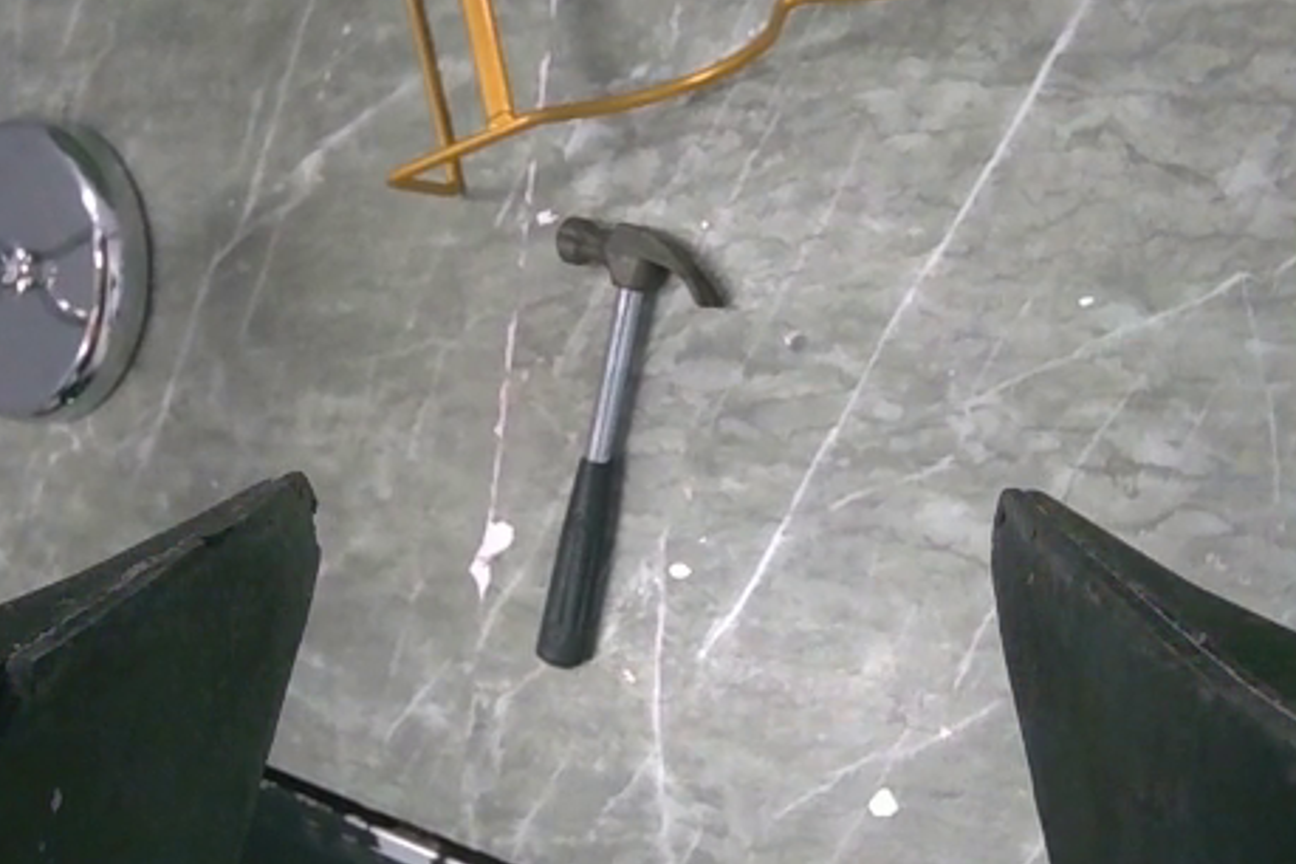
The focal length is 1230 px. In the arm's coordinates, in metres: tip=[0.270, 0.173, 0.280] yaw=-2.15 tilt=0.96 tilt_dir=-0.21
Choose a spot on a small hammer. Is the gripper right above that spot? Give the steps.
Small hammer: pixel (642, 255)
Spot straight below the gripper: (1072, 416)
Error right in the picture ~ -0.142 m
Error up in the picture ~ 0.055 m
Picture right, in the arm's axes = (cos(yaw), sin(yaw)) = (cos(-2.15), sin(-2.15)) = (-0.547, -0.837)
Picture up, in the arm's axes = (-sin(yaw), cos(yaw)) = (0.837, -0.547)
Move = error right * picture right + error up * picture up = -0.142 * (-0.547, -0.837) + 0.055 * (0.837, -0.547) = (0.124, 0.089) m
New position = tip + move = (0.270, 0.173) + (0.124, 0.089) = (0.394, 0.262) m
Distance to move = sqrt(0.124**2 + 0.089**2) = 0.153 m
Lined up (within 0.02 m)? 0.153 >= 0.02, so no
